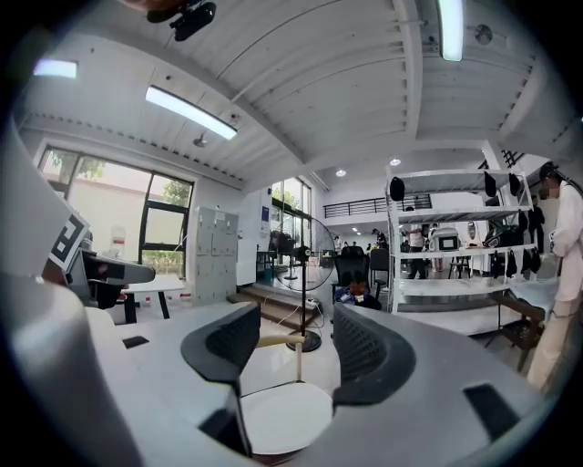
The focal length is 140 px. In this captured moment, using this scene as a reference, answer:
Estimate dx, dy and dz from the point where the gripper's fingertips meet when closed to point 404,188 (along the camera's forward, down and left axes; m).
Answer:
(1.114, -0.542, -1.191)

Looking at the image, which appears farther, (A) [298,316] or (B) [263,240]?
(B) [263,240]

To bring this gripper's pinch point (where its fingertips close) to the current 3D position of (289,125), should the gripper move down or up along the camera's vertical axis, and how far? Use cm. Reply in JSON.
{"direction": "up", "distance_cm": 180.9}

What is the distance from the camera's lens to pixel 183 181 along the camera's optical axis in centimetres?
282.1

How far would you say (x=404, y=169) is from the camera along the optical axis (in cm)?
523.1

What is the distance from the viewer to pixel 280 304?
7.857 feet

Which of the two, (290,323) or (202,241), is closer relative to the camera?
(290,323)

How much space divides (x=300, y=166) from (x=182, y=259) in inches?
137.81

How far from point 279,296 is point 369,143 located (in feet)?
11.077

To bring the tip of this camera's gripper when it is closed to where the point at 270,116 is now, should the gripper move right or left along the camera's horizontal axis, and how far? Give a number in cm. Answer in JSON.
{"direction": "left", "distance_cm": 35.1}

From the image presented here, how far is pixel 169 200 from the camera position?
2.563 meters

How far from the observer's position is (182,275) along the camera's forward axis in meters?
2.740

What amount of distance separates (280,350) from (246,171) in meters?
3.719

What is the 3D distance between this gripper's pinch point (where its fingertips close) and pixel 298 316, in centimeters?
223.6

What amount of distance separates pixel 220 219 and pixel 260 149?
1.715 metres

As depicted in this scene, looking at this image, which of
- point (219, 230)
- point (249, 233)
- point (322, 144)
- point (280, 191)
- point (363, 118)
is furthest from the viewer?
point (280, 191)

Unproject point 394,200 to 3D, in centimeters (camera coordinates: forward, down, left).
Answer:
(128.7, -36.4, -109.5)

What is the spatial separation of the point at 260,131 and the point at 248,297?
327.5cm

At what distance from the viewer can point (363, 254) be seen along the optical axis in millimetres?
2000

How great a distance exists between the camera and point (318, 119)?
69.40 inches

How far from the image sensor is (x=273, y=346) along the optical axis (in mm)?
1376

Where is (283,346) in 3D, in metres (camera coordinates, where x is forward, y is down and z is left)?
(1.383, 1.337, 0.120)

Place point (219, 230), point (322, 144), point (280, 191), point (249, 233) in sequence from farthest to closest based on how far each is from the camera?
point (280, 191) > point (249, 233) > point (219, 230) > point (322, 144)

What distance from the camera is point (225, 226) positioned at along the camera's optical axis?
2956 millimetres

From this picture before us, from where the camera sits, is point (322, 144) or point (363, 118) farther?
point (322, 144)

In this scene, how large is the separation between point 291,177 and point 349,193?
18.448 feet

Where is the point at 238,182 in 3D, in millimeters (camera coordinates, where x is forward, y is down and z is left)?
(3713, -1470, 1604)
